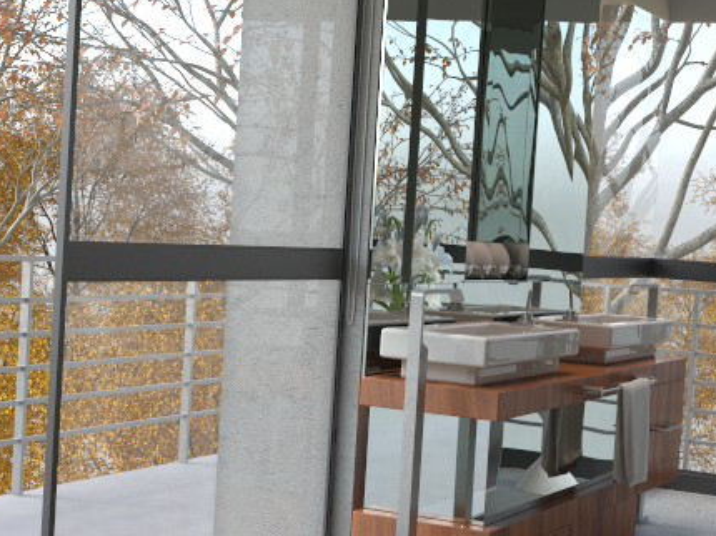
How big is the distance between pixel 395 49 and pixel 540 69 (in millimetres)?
1105

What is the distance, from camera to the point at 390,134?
4.48m

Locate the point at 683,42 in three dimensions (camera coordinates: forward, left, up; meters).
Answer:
(20.49, -4.57, 3.18)

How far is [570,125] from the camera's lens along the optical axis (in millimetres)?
5711

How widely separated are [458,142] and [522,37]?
0.80 meters

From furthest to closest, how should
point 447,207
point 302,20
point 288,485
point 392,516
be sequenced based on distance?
point 302,20
point 288,485
point 447,207
point 392,516

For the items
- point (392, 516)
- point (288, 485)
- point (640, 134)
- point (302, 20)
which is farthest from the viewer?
point (640, 134)

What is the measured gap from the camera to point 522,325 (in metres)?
4.88

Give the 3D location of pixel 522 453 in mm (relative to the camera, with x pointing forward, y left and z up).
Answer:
(4475, -501, -567)

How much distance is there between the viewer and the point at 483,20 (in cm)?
551

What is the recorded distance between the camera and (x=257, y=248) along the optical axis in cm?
404

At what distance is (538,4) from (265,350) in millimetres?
2157

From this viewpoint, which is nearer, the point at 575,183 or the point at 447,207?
the point at 447,207

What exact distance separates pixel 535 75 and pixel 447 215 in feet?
2.94

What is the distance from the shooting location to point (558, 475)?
4760 mm

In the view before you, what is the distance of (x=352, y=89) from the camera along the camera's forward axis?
4425 mm

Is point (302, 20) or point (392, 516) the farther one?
point (302, 20)

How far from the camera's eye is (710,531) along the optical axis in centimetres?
587

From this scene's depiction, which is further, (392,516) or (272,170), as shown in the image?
(272,170)

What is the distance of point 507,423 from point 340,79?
3.16 m

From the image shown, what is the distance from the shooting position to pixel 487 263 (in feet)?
17.2

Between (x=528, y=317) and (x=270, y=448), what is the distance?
197cm

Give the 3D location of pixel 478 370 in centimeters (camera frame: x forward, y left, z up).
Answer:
(430, -35, -30)
